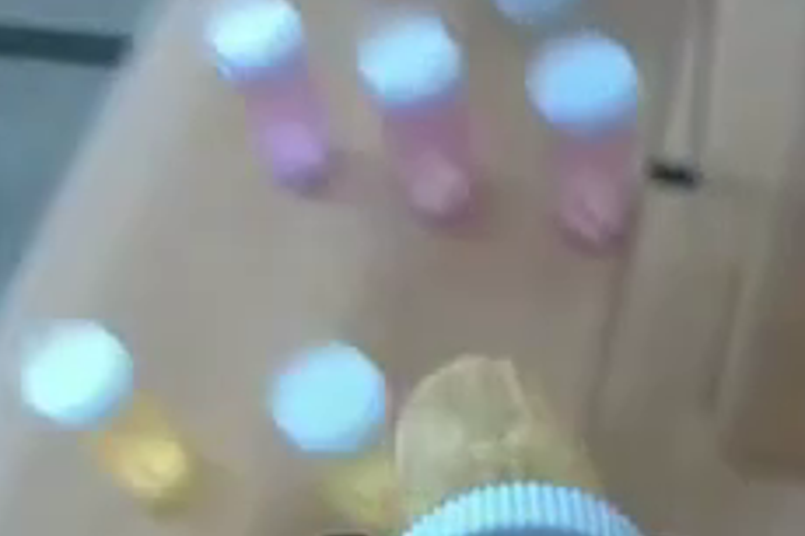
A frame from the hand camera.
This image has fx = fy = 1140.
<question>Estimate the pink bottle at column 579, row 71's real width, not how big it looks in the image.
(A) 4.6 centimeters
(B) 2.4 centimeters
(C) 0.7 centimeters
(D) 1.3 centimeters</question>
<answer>(B)</answer>
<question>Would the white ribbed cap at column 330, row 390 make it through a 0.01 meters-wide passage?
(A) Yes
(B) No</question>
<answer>(B)</answer>
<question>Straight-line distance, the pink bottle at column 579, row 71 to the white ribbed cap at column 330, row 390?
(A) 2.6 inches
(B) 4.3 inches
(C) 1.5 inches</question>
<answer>(B)</answer>
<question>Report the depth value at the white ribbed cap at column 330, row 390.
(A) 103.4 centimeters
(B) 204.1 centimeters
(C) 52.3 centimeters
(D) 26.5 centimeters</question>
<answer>(D)</answer>
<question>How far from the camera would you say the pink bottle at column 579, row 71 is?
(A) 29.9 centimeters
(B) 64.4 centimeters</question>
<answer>(A)</answer>
